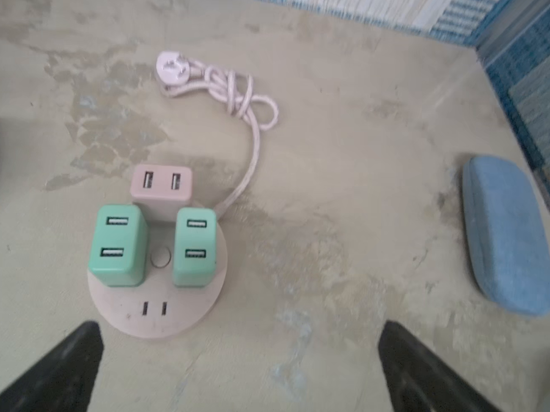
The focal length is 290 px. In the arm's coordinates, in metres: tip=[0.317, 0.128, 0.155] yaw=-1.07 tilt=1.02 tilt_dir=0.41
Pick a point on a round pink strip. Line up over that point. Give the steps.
Round pink strip: at (155, 314)
Spot straight below the gripper: (210, 355)
Offset right in the image ≈ -0.040 m
Offset up in the image ≈ 0.022 m
Image right, in the arm's axes = (cos(yaw), sin(yaw)) = (cos(-1.07), sin(-1.07)) = (0.480, -0.877)
Image up, in the arm's axes = (-sin(yaw), cos(yaw)) = (0.877, 0.480)
Move = offset right × image right + offset up × image up = -0.040 × (0.480, -0.877) + 0.022 × (0.877, 0.480) = (0.000, 0.046) m
New position = tip + move = (0.317, 0.128) + (0.000, 0.046) = (0.317, 0.174) m
Length of the move = √(0.000² + 0.046²) = 0.046 m
Lined up to begin with (within 0.02 m)? 0.046 ≥ 0.02, so no
